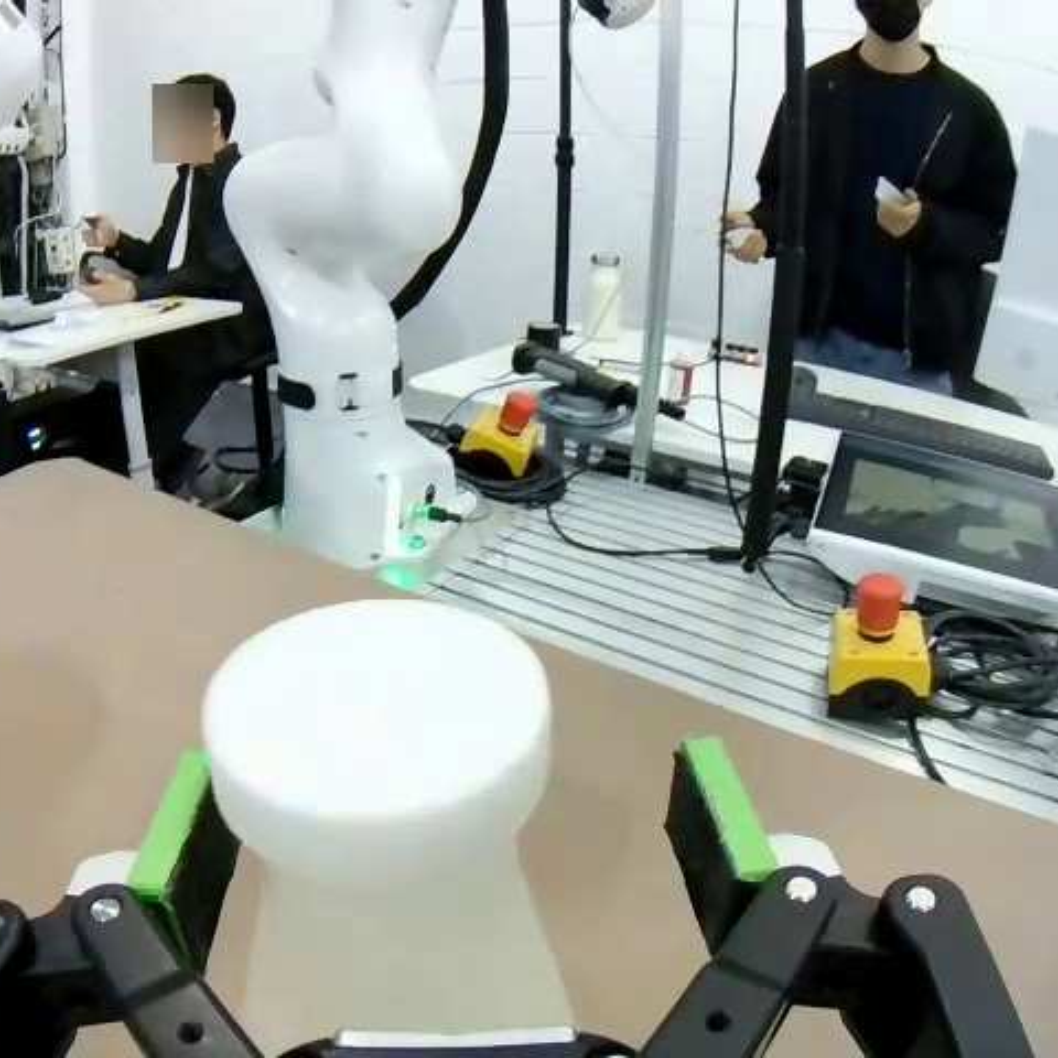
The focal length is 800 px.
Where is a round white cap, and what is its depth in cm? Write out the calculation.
Position in the image: (378, 732)
Edges: (212, 761), (547, 723)
Span in the image = √((547 - 212)² + (761 - 723)²) = 337 px
Actual span ≈ 4.8 cm
Distance = focal length · actual span / span in the image = 800 · 4.8 / 337 = 11.4 cm
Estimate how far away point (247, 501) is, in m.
2.473
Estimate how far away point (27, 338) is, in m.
1.658
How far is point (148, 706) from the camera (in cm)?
37.2
